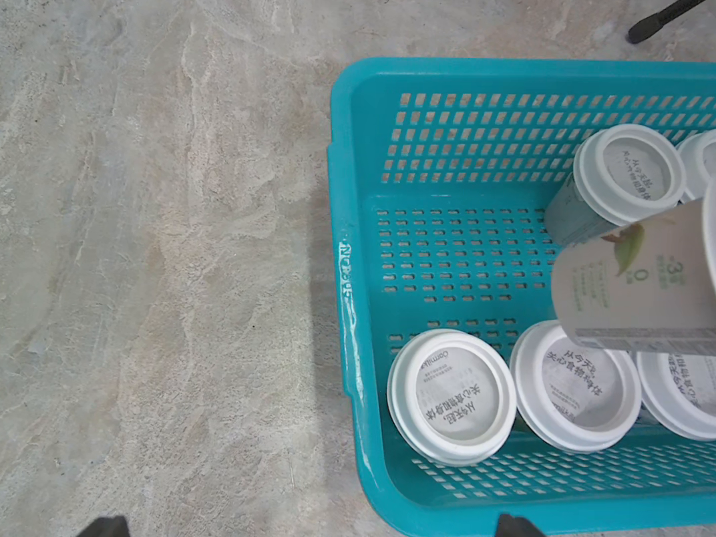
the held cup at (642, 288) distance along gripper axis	10 cm
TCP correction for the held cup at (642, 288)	Right: 13 cm, then up: 0 cm
